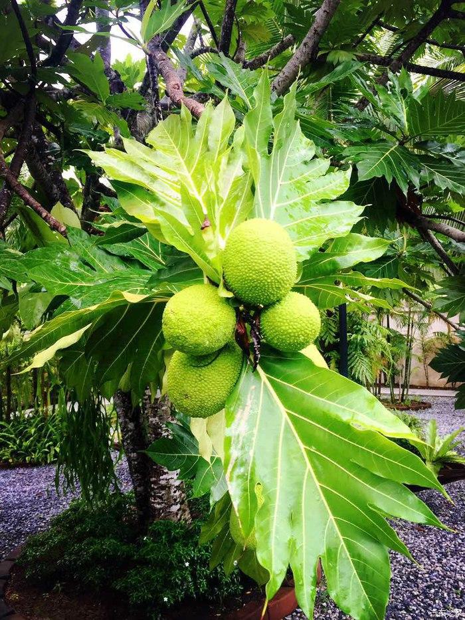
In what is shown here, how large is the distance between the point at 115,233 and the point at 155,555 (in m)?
2.21

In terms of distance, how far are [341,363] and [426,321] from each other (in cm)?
1067

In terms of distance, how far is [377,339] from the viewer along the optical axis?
362 inches

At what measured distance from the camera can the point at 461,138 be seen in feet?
10.1

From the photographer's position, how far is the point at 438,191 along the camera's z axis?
1780 millimetres

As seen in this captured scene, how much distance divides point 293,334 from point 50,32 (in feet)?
6.12

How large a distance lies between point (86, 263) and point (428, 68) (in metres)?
1.82

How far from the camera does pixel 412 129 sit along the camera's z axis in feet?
5.18

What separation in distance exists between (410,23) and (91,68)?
1.90m

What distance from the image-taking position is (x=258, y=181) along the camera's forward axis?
681 millimetres

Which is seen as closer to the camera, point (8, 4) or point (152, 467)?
point (8, 4)

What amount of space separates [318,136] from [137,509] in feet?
8.63

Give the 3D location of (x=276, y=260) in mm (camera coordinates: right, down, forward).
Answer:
(61, -69, 613)

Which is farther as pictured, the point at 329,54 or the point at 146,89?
the point at 146,89

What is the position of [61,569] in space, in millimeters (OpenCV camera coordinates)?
(-1069, 1619, 2748)

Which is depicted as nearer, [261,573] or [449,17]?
[261,573]

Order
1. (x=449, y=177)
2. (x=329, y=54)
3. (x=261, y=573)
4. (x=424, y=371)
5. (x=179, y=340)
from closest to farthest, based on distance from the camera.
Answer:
(x=179, y=340) → (x=261, y=573) → (x=449, y=177) → (x=329, y=54) → (x=424, y=371)

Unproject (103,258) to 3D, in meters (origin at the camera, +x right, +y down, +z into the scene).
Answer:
(-0.28, -0.11, 0.95)

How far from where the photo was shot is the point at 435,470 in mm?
5562

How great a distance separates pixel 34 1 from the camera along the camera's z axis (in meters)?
1.63

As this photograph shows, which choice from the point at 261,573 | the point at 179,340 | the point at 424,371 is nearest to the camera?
the point at 179,340

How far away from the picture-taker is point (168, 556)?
8.02ft

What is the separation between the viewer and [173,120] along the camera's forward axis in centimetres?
75
